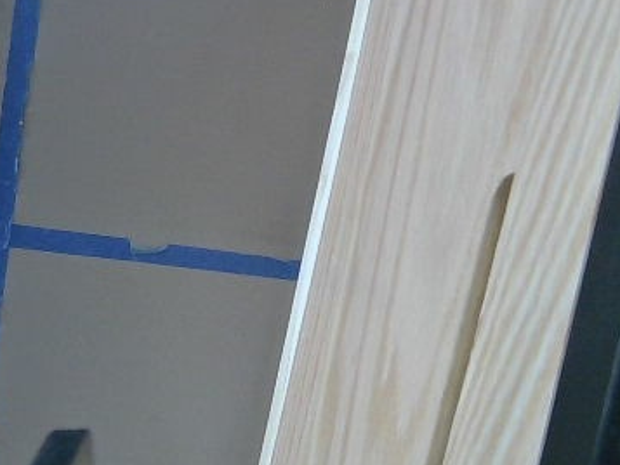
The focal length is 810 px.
**Question:** Tell me if point (497,325) is nearer to the camera than 0.4 m. Reply YES or NO.
**Answer:** YES.

**Question:** Ranking point (214,189) and point (419,104) by distance from the camera, which comes out farther?
**Answer:** Point (214,189) is deeper.

**Question:** Camera distance of point (606,177) in m?
**Answer:** Looks like 0.127 m.

**Question:** Work out how far point (2,368) is from the camera's viewpoint. Report lengths in m.
**Answer:** Its depth is about 0.337 m.

**Question:** Depth of point (138,434) from the viewer in m?
**Answer:** The camera is 0.361 m from point (138,434).

**Question:** Judging from the image, how far is point (214,189) from point (497,325) in m?
**Answer:** Somewhere around 0.165 m.

**Question:** Point (402,323) is less than 0.2 m from camera, true? Reply YES or NO.
**Answer:** NO.

**Question:** Any idea how far point (606,177) is from point (419,104) in m?
**Answer:** Close to 0.166 m.

